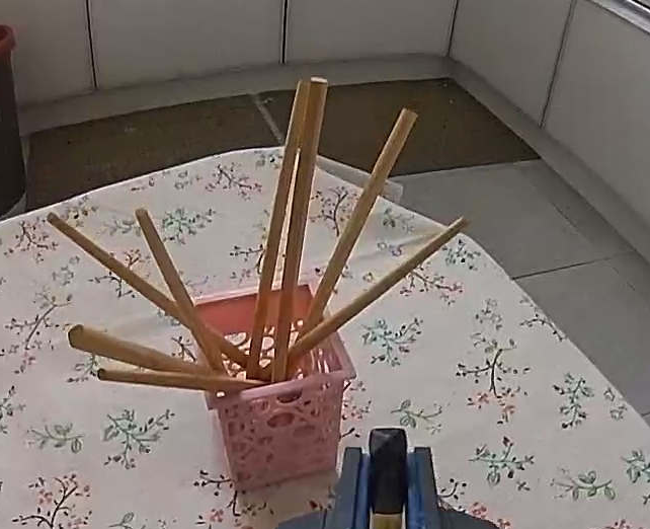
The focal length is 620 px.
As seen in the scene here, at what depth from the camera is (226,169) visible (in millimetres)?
617

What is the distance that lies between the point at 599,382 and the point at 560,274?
54.6 centimetres

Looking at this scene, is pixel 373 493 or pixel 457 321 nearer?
pixel 373 493

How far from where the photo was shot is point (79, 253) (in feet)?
1.712

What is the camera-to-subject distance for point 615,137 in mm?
961

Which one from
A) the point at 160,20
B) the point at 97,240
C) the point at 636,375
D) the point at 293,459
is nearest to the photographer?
the point at 293,459

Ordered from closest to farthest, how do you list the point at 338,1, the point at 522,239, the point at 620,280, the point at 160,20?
the point at 620,280 → the point at 522,239 → the point at 160,20 → the point at 338,1

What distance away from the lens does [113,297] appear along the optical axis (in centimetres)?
49.0

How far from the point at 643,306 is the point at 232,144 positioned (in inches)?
31.77

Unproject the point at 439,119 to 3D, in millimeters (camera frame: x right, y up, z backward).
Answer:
(247, 321, -1331)

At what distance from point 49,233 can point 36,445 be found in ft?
0.736

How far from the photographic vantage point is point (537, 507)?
1.183 ft

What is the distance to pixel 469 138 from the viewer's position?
1.274m

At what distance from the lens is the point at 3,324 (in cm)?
46.3

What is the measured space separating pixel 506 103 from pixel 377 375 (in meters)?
1.014

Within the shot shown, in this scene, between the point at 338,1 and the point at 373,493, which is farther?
the point at 338,1

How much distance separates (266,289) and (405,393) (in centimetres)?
14.2

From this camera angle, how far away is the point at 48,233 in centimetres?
53.8

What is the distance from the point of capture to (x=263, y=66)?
4.326 feet

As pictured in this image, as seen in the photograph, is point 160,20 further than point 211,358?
Yes

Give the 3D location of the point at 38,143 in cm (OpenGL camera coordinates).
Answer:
(-60.0, 25.9, -119.4)

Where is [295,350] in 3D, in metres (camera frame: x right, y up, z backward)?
(-0.016, -0.045, -0.332)

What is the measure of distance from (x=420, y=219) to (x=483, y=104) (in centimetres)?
91.8
